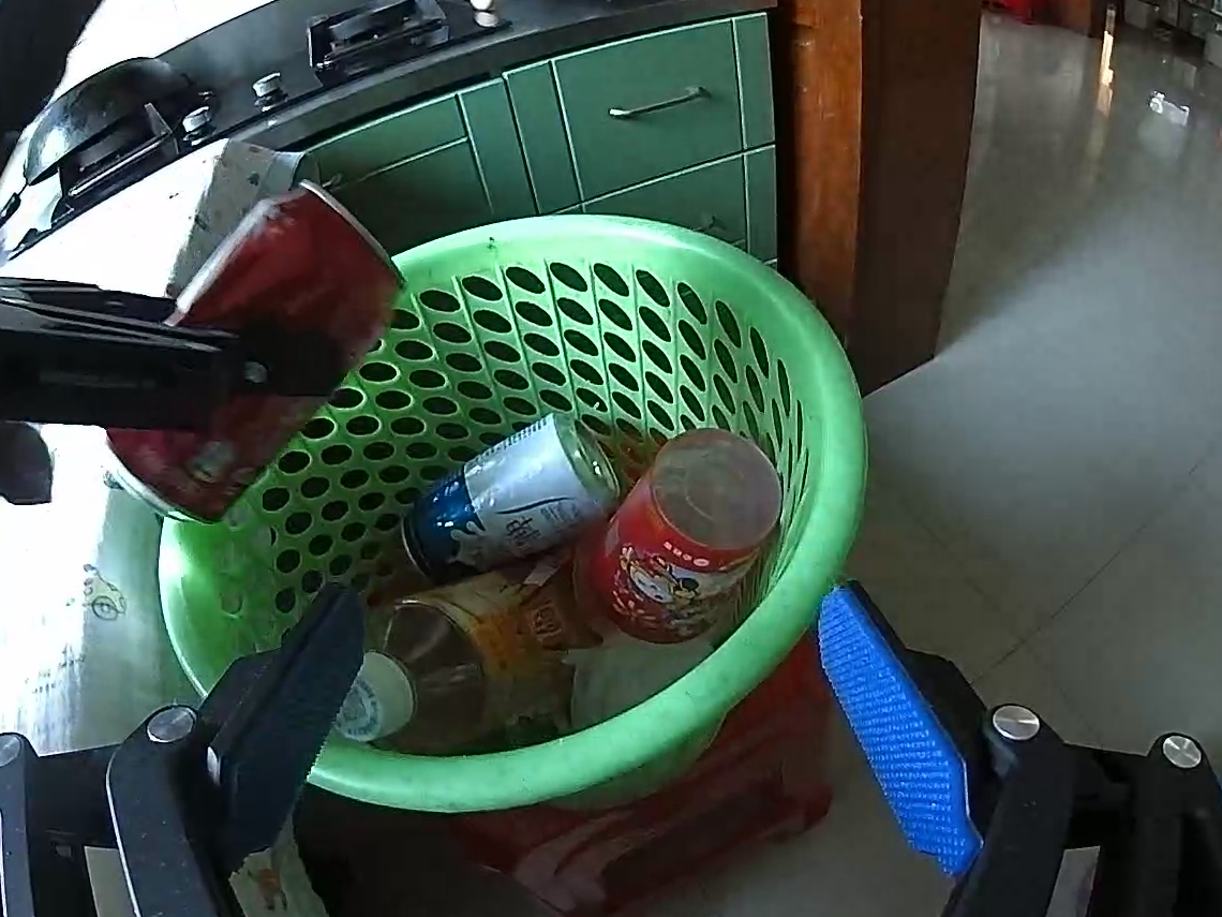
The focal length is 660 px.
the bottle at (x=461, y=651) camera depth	23.8cm
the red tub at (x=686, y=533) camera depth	24.7cm
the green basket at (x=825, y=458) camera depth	19.3cm
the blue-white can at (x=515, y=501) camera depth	32.9cm
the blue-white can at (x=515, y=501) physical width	6.0cm
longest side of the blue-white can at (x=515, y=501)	12.1cm
